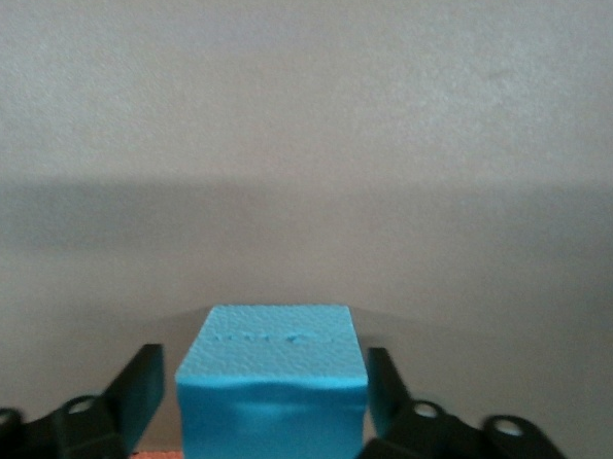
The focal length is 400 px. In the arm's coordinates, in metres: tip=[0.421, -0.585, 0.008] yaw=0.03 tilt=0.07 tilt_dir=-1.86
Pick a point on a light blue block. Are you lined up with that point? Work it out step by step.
Light blue block: pixel (272, 392)
Where the gripper would land: (265, 372)
Gap right in the picture ≈ 0.006 m
Gap up in the picture ≈ 0.016 m, after correcting for the viewing angle (in raw pixels, the point is below the landing spot)
Picture right, in the arm's axes = (cos(yaw), sin(yaw)) = (cos(0.03), sin(0.03)) = (1.000, 0.030)
Picture up, in the arm's axes = (-sin(yaw), cos(yaw)) = (-0.030, 1.000)
Move = gap right · picture right + gap up · picture up = 0.006 · (1.000, 0.030) + 0.016 · (-0.030, 1.000) = (0.006, 0.016) m
Target = tip + move = (0.421, -0.585) + (0.006, 0.016) = (0.427, -0.569) m
Length of the move = √(0.006² + 0.016²) = 0.017 m
Lined up (within 0.02 m)? 0.017 < 0.02, so yes
